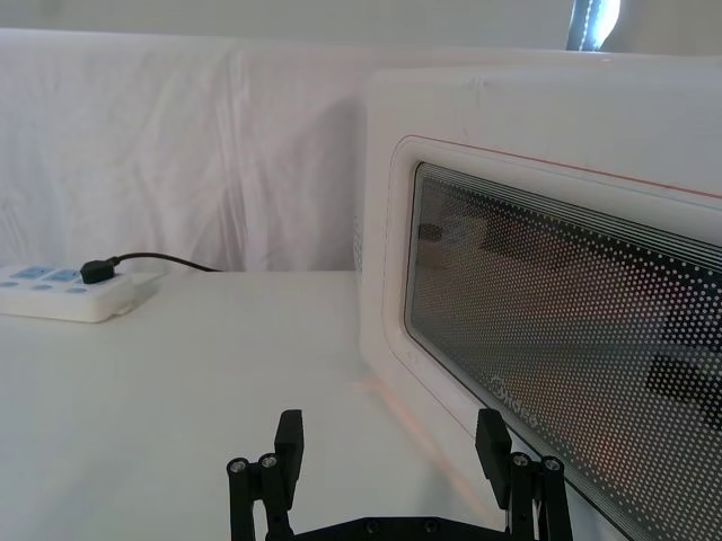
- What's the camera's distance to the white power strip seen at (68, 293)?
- 46.9 cm
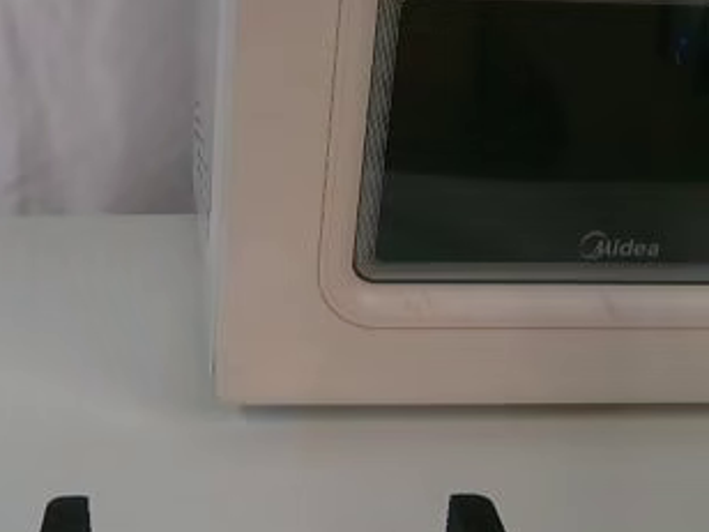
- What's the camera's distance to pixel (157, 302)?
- 50.2 cm
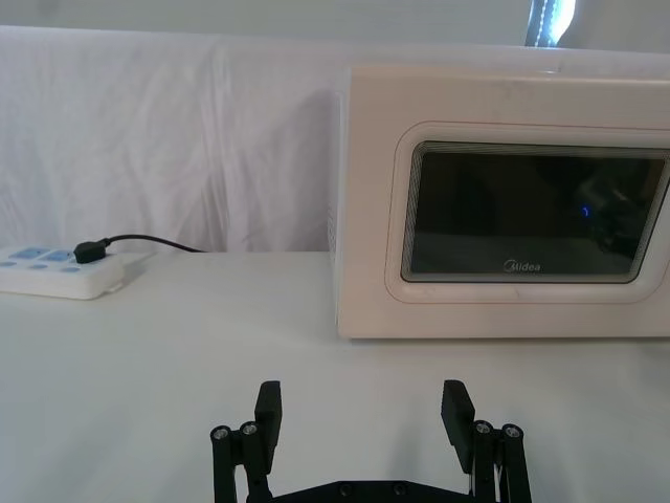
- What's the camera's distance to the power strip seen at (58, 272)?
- 46.8 cm
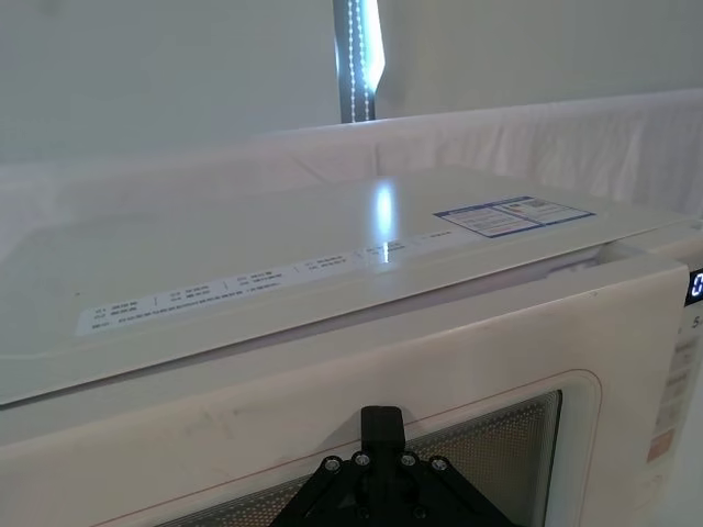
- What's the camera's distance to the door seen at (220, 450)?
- 16.5 cm
